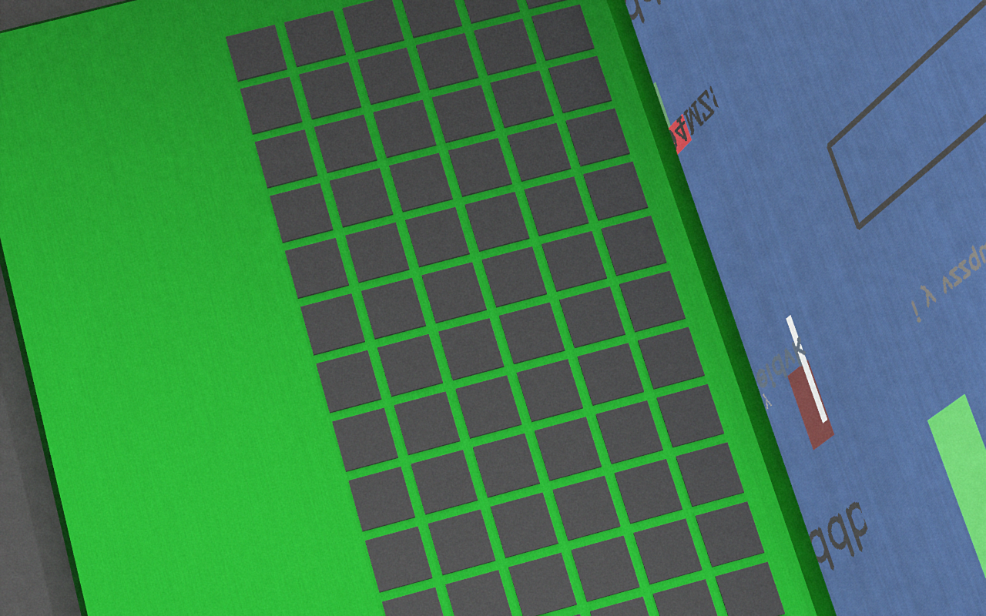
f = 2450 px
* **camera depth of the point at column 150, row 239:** 74.9 cm
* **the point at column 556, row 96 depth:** 76.9 cm
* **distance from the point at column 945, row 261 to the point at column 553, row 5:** 18.6 cm
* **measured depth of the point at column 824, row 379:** 69.7 cm
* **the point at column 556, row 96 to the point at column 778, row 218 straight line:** 9.5 cm
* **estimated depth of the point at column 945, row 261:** 64.8 cm
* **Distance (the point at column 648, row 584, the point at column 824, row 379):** 7.9 cm
